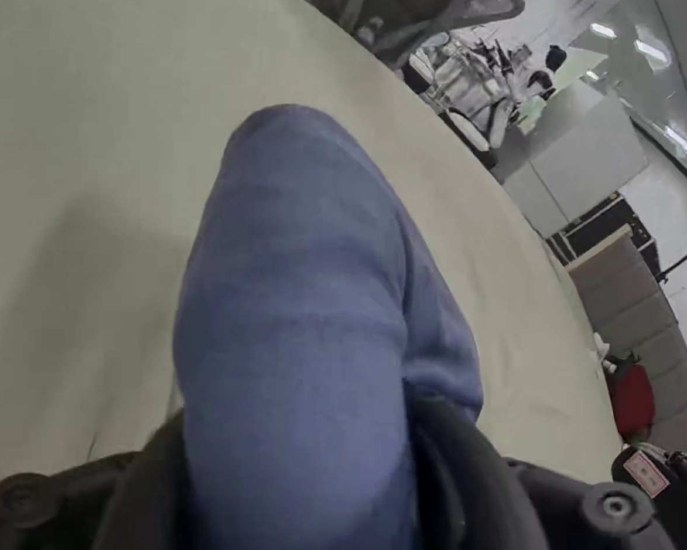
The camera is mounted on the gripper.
Is the spot at pixel (592, 249) nearer the camera than the spot at pixel (503, 244) is? Yes or no?

no

Work out how far the spot at pixel (406, 47) is from the camera's viewpoint. Measure in inches.

About 36.9 inches.

How far away from the viewer does the spot at pixel (332, 62) sit in inches?

Roughly 18.7 inches from the viewpoint.

